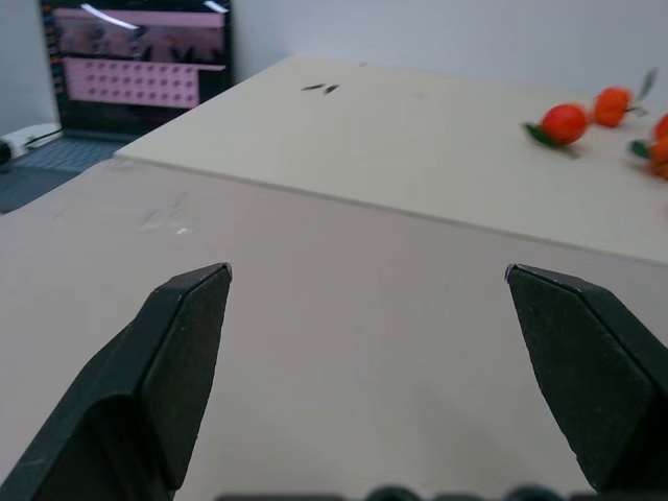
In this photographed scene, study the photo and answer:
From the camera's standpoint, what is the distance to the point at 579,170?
0.38m

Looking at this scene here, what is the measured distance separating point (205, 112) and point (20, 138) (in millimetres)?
556

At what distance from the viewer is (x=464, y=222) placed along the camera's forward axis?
28.5cm

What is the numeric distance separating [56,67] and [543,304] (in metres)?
0.93

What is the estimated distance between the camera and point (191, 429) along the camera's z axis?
7.5cm

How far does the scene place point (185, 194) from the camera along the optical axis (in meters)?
0.30

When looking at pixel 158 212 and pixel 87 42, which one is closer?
pixel 158 212

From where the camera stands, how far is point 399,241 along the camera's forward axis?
26.3 centimetres

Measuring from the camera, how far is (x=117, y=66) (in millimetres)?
725

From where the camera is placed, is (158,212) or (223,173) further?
(223,173)

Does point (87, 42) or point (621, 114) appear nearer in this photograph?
point (621, 114)

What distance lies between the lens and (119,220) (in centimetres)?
27.1

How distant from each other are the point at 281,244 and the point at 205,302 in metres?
0.17

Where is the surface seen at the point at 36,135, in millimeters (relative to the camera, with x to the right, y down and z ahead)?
(-577, -226, 780)

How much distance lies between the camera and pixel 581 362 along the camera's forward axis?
0.242ft

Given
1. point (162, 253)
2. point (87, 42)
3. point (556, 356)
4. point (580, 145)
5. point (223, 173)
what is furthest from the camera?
point (87, 42)

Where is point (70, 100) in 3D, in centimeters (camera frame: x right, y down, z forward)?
(-49.6, -28.4, 75.9)

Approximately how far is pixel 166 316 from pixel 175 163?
1.006 feet

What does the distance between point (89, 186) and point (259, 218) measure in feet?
0.46

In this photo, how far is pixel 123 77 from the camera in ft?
2.40

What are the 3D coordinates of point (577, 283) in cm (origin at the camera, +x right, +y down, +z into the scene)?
(4.7, 0.6, 8.0)

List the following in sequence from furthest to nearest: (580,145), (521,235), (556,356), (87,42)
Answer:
(87,42) → (580,145) → (521,235) → (556,356)
